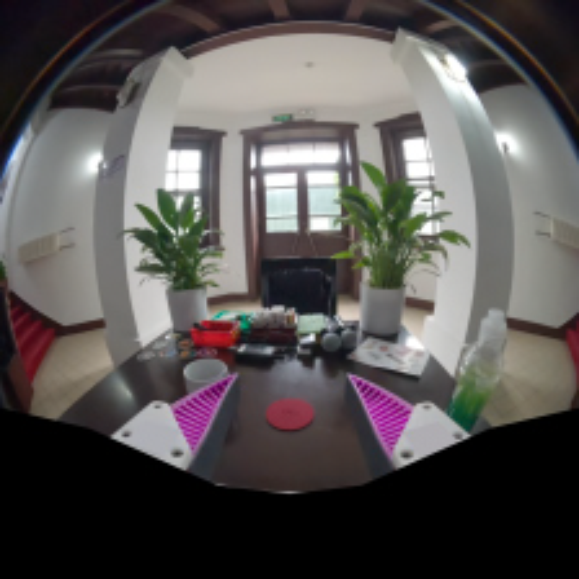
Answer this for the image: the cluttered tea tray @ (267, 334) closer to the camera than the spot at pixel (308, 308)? yes
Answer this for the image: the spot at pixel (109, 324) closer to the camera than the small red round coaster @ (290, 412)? no
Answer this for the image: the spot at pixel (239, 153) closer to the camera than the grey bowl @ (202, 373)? no
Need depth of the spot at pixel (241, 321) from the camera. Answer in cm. 74.2cm
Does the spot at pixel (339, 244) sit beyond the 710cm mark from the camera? no
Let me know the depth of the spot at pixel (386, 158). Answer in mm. 2807mm
